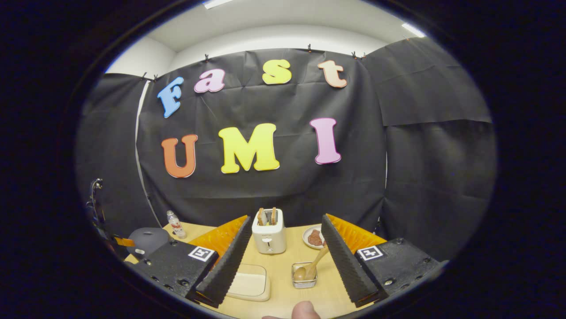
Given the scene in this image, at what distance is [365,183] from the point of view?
0.847m

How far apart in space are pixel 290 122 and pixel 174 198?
40.16 inches

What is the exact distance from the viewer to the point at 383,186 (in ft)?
2.746

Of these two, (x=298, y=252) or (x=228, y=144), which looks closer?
(x=298, y=252)

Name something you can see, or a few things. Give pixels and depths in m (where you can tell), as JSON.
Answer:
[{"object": "spoon", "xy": [311, 268], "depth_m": 0.313}, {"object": "rice box", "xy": [247, 284]}, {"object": "white toaster", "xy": [269, 235], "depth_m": 0.479}]

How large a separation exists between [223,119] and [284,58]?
72.5 cm

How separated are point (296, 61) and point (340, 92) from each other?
44.6 centimetres

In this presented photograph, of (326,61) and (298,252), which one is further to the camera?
(326,61)

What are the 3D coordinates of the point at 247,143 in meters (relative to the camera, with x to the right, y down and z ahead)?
(-0.221, -0.128, 0.826)

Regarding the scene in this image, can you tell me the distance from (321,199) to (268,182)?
1.155 feet

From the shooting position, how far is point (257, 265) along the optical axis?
42.6 centimetres

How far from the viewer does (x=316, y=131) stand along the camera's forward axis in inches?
32.71

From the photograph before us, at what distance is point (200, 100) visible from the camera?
0.781 m

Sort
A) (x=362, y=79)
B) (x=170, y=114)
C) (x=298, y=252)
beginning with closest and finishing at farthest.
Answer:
(x=298, y=252)
(x=170, y=114)
(x=362, y=79)

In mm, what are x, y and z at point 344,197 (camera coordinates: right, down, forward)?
(395, 258, 847)

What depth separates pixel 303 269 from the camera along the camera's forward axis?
32.4cm

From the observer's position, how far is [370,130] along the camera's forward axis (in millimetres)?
826

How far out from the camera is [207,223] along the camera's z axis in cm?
79.8
